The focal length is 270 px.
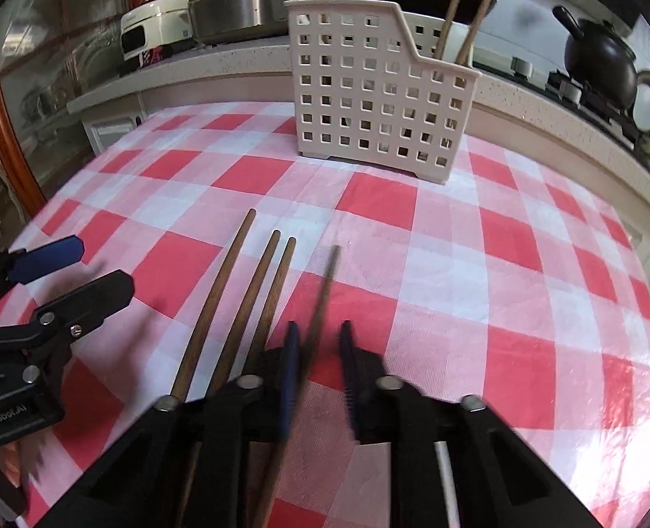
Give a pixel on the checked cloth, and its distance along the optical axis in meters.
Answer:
(472, 282), 0.153 meters

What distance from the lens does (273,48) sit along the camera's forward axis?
27.1 centimetres

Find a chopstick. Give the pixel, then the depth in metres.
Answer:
[323,291], 0.147 metres

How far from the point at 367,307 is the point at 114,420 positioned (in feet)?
0.498

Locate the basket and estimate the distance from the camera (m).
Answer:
[379,87], 0.171 m

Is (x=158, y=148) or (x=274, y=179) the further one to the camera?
(x=158, y=148)

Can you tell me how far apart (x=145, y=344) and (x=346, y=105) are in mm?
220

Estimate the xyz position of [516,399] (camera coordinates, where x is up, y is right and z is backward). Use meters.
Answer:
(-0.071, 0.101, -0.104)

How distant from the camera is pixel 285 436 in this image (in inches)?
2.48

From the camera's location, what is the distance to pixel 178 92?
1.227ft

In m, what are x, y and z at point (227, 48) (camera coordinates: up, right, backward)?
(0.372, -0.166, -0.340)

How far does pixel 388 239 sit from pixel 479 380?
10.2 cm

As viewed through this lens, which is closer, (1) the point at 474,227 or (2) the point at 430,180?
(1) the point at 474,227

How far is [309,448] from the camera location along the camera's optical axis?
9.6cm

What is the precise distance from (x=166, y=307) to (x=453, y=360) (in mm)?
160

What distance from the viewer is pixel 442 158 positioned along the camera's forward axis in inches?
7.90

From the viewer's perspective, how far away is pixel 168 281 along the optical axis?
150mm

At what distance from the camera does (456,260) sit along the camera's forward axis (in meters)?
0.164

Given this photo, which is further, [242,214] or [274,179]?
[274,179]

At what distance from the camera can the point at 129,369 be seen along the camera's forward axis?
0.112 m
